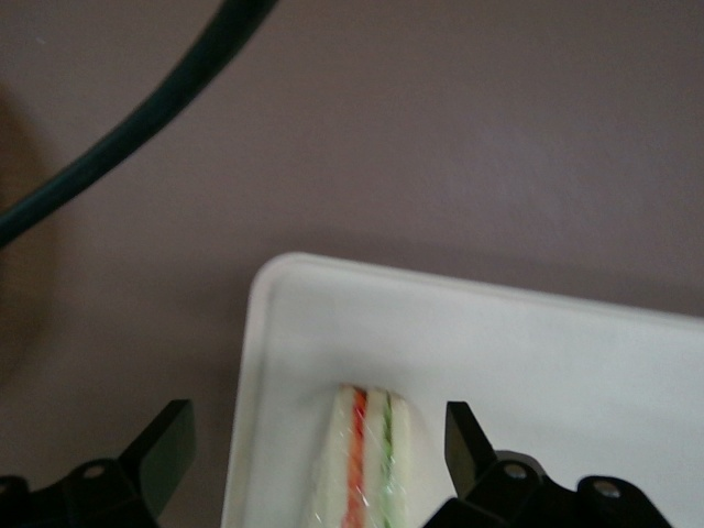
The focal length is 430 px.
I need to know: is the spot at pixel (63, 396) nearer the camera than the spot at pixel (387, 221) is?
No

I'm wondering how far the spot at pixel (538, 264) is from the spot at pixel (501, 257). (Unit: millimeters) Leave out the unit.
24

What distance is the spot at pixel (122, 26) from the camera at? (Unit: millimeters) Leave out the unit.
300

Determine the distance from the spot at pixel (63, 396) to the spot at pixel (400, 417). (Unit: millimeters) Leave out the unit.
263

For this image, determine the depth of the spot at pixel (538, 264). (Unit: millimeters) Leave out the unit.
271

Would the spot at pixel (501, 257) be more than 500mm from the camera in this shot?
No

Estimate the distance that separates the spot at pixel (387, 221) and the spot at pixel (122, 26). (Unit: millimeters) Leave out the unit.
233

Compute the depth of the spot at pixel (400, 417) in camera coordinates. (Unit: millimeters) Leave out the unit.
285

